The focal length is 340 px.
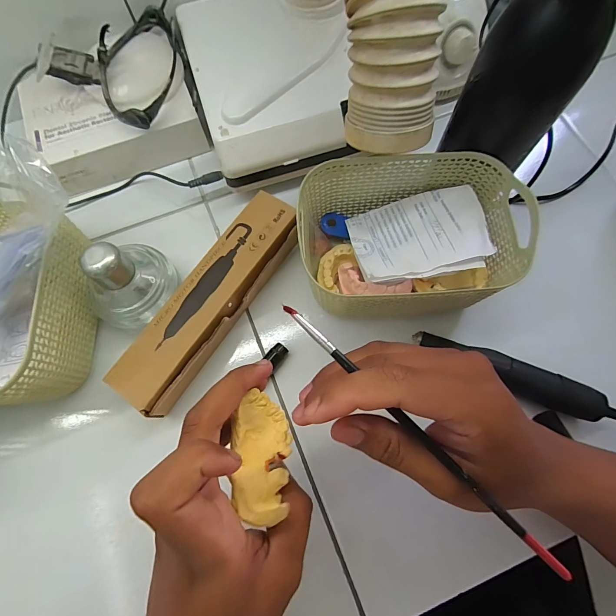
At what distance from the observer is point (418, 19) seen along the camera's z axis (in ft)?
0.634

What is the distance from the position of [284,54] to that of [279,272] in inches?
8.34

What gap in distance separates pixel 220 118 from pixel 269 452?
28.8 cm

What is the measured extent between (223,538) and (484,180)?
313 mm

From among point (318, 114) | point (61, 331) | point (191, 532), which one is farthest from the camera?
point (318, 114)

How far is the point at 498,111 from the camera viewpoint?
256 mm

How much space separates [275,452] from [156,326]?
157 millimetres

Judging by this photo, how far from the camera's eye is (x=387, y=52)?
0.203m

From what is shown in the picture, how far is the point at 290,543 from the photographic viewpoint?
17.6cm

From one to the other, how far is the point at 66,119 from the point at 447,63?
39.6 cm

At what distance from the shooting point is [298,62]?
32.6cm

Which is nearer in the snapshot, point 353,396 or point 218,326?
point 353,396

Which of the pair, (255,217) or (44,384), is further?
(255,217)

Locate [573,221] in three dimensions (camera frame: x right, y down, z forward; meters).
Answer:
(0.309, -0.101, 0.400)

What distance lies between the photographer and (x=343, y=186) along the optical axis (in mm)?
305

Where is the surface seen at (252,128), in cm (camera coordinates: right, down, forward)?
(-5.0, -16.2, 31.1)

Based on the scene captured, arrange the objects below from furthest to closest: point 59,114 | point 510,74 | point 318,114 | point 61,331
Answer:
point 59,114
point 318,114
point 61,331
point 510,74

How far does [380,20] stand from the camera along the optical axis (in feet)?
0.638

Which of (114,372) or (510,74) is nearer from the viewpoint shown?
(510,74)

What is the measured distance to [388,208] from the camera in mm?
313

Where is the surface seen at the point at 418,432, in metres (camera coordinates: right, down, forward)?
(0.053, 0.060, 0.165)

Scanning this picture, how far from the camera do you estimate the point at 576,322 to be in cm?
43.6

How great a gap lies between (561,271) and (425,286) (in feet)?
0.834
